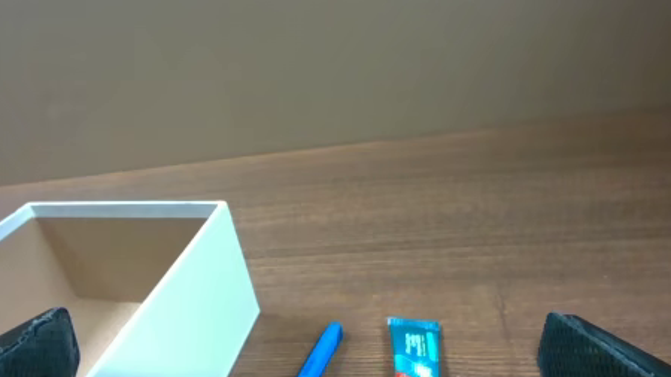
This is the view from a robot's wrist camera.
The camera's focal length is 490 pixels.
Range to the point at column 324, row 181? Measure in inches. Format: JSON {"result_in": 21.7}
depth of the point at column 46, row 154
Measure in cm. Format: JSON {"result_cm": 67.1}
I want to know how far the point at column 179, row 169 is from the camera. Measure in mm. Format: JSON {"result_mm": 651}
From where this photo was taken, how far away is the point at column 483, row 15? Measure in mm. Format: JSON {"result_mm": 535}
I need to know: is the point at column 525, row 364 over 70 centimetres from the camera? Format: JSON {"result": false}
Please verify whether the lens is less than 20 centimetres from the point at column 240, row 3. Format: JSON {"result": false}
